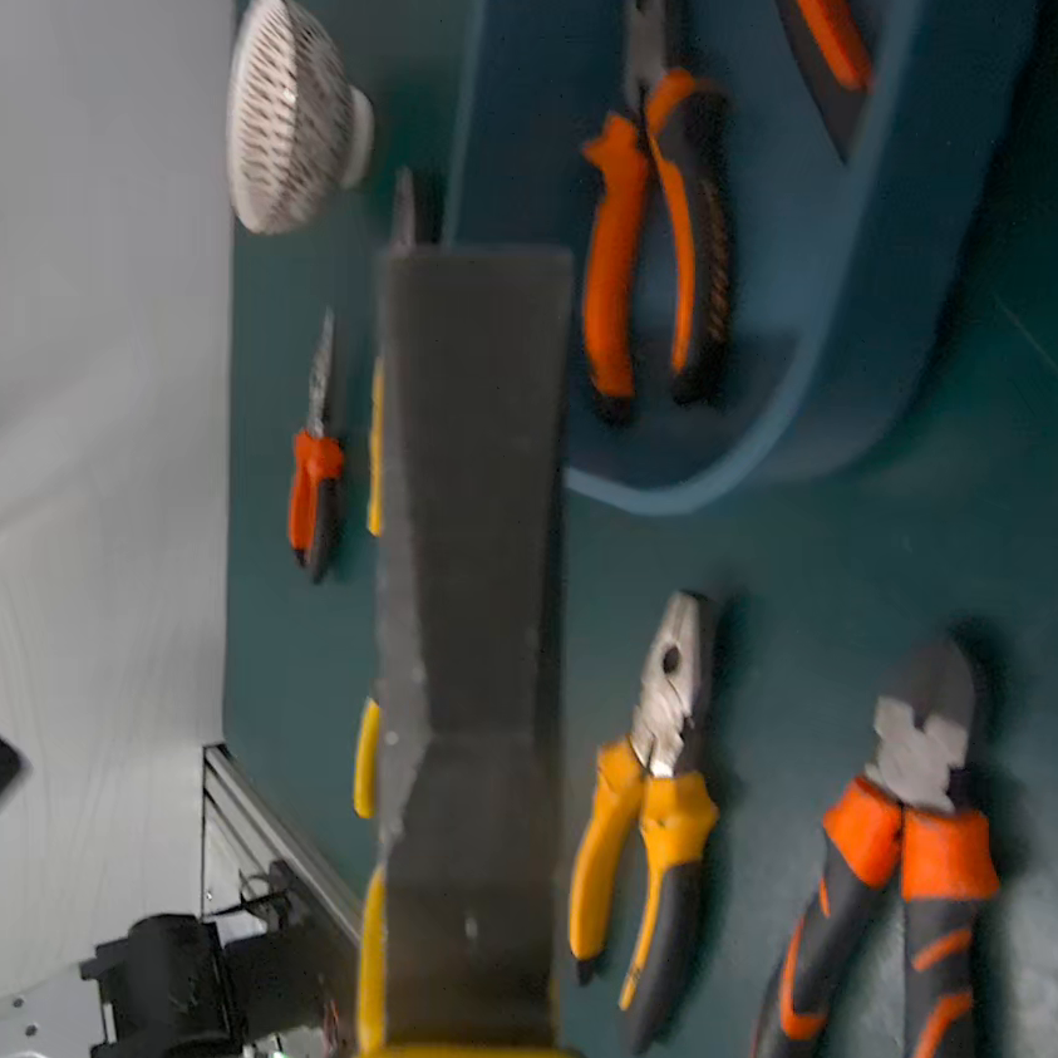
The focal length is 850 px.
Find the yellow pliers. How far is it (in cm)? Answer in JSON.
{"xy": [648, 791], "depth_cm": 29.3}
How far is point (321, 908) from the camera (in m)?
0.570
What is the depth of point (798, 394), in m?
0.184
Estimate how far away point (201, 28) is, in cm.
68.9
